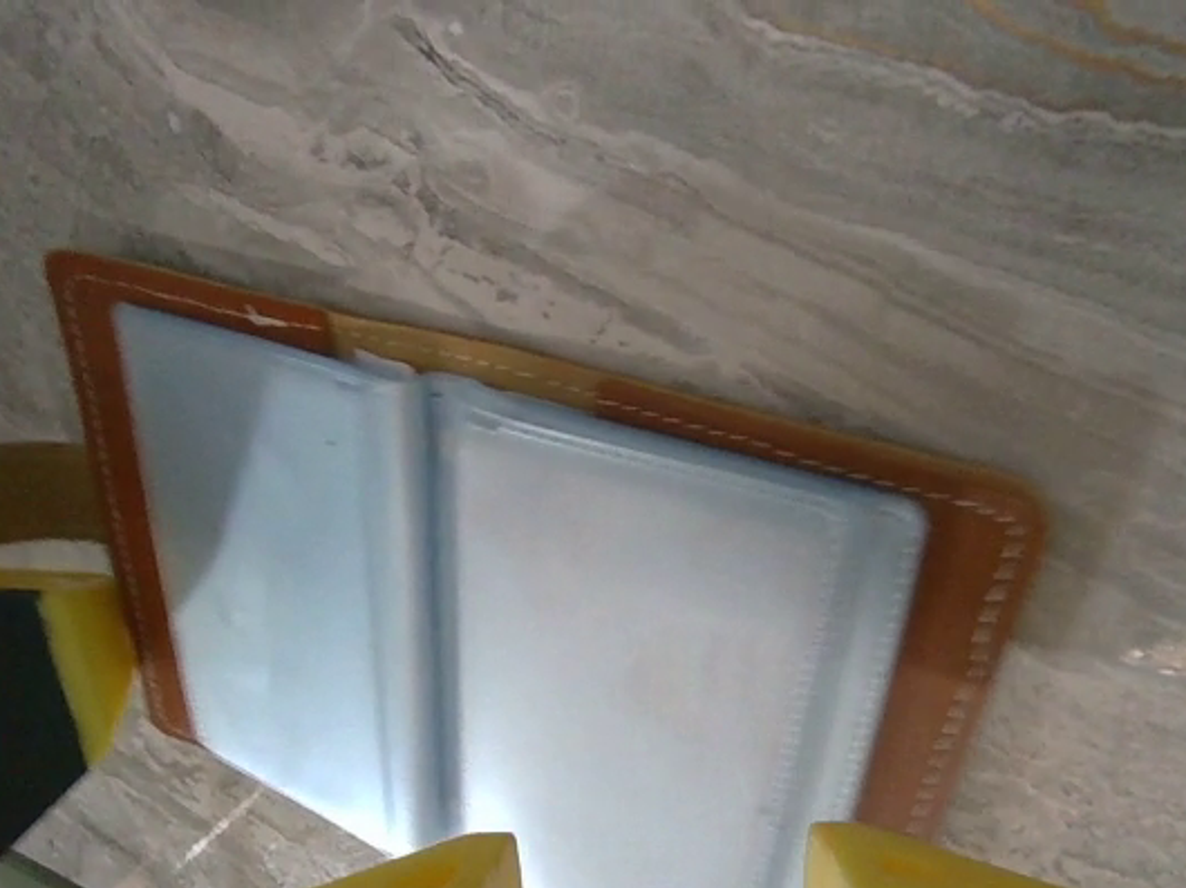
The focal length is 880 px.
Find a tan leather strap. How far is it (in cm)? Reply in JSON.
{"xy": [3, 493], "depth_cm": 17.0}
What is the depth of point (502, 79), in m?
0.11
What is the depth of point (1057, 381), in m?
0.10
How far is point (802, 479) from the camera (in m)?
0.11
